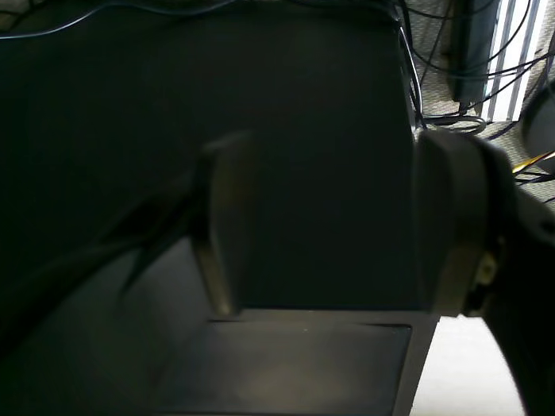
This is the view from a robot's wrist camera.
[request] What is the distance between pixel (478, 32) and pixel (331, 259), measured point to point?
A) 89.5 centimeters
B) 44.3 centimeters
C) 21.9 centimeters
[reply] B) 44.3 centimeters
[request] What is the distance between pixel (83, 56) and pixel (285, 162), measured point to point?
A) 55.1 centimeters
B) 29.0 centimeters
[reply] B) 29.0 centimeters
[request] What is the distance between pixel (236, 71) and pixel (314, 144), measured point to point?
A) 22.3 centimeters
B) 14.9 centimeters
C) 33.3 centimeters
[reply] B) 14.9 centimeters
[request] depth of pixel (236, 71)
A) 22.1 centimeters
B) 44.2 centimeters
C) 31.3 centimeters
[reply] B) 44.2 centimeters
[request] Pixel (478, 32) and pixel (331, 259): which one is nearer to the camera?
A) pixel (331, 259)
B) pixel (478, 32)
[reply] A) pixel (331, 259)
